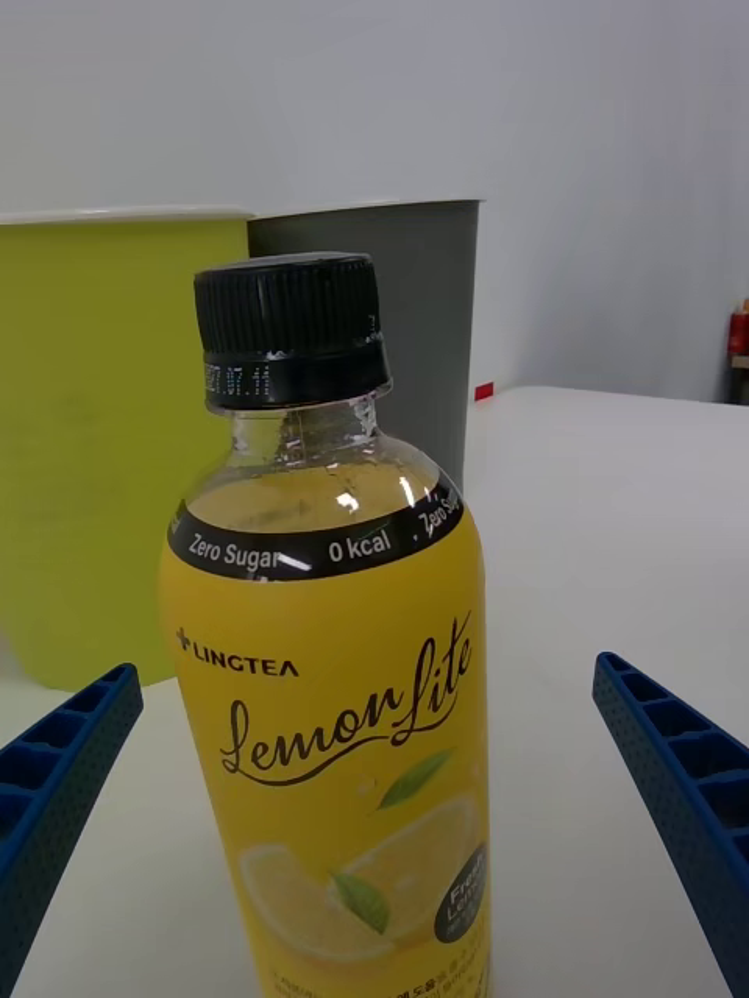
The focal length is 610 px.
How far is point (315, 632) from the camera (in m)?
0.092
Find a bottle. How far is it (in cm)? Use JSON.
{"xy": [331, 671], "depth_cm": 9.4}
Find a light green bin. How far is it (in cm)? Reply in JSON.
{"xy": [95, 421], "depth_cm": 27.0}
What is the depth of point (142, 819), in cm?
25.3
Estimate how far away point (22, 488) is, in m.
0.276
